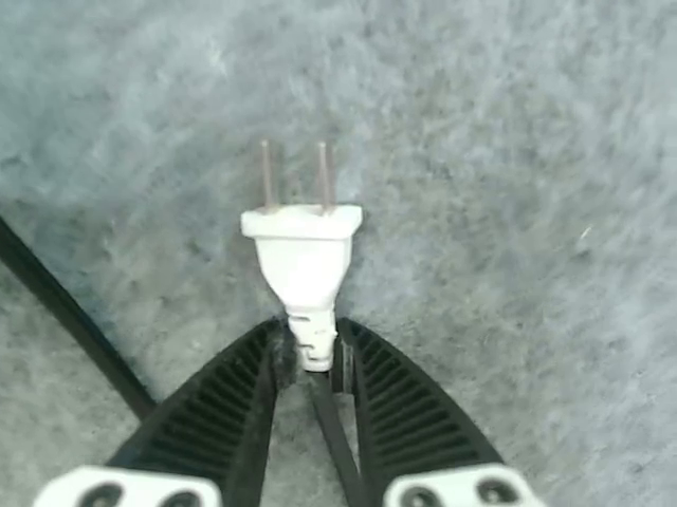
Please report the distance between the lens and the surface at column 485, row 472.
77 mm, roughly.
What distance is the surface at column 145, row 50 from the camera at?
Looks like 95 mm.
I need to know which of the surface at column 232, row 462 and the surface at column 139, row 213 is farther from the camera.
The surface at column 139, row 213 is deeper.
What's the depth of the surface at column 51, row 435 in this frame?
Estimated at 116 mm.
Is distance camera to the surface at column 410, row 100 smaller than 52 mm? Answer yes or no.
no
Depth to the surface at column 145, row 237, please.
The camera is 106 mm from the surface at column 145, row 237.
